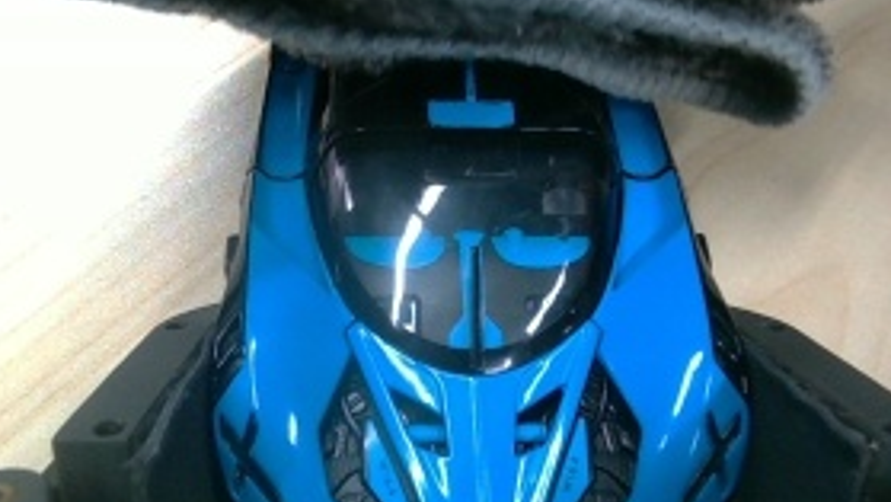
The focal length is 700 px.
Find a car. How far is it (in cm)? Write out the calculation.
Pixel: (477, 382)
Edges: (211, 355), (744, 378)
Size in the image = sqrt((744 - 211)^2 + (378 - 355)^2) = 533 px
True size: about 6.1 cm
Distance = focal length * true size / size in the image = 700 * 6.1 / 533 = 8.0 cm
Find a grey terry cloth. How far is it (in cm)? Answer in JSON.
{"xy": [646, 7], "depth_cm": 8.4}
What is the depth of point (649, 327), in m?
0.080
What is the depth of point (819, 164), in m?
0.135
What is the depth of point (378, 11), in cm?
8.1
